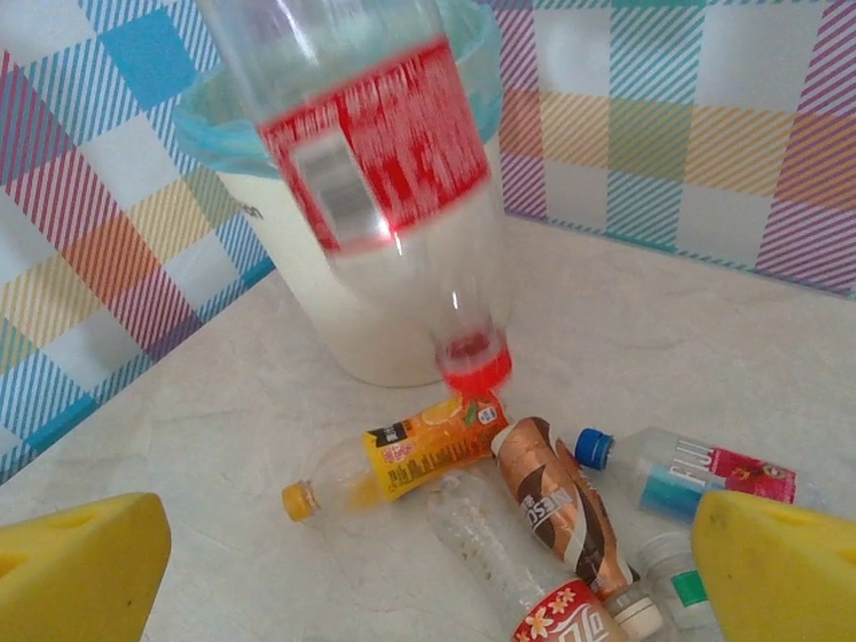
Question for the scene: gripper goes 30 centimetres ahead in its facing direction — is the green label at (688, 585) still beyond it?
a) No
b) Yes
a

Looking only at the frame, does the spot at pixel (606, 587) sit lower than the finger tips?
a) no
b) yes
b

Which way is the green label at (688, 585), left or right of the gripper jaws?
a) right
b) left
a

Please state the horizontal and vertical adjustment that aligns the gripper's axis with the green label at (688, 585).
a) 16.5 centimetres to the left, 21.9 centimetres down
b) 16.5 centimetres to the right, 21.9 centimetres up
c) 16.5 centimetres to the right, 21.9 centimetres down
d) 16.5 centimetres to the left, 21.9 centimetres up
c

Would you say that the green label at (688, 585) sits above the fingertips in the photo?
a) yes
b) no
b

